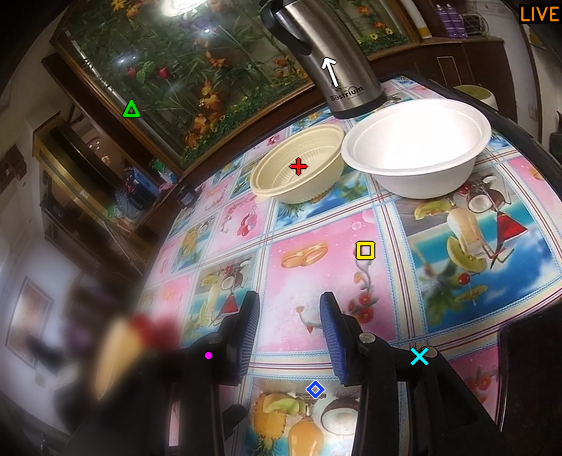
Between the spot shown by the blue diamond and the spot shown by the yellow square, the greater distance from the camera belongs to the spot shown by the yellow square.
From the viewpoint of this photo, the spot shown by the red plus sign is 332 mm away.
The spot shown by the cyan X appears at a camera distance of 64 mm.
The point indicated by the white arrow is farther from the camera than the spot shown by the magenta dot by 208 mm.
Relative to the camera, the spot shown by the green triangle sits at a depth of 1038 mm.
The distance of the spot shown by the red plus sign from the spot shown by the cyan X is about 317 mm.
